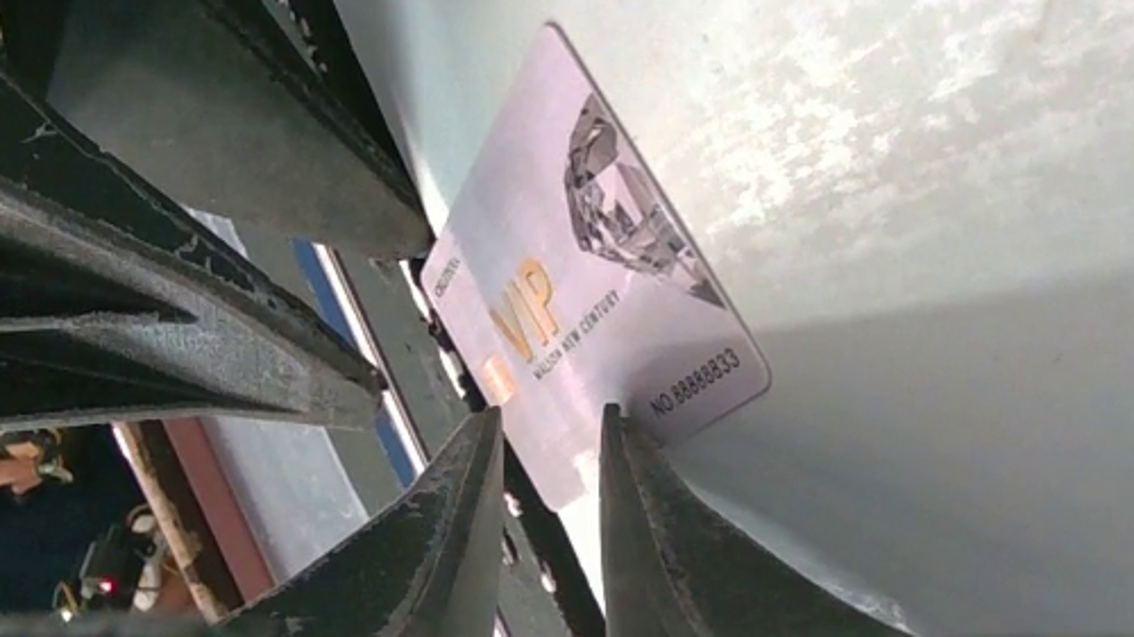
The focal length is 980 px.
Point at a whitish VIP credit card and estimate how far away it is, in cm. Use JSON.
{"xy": [584, 309], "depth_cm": 14.8}
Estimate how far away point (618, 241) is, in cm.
13.3
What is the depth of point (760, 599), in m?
0.079
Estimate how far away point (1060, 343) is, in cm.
8.1
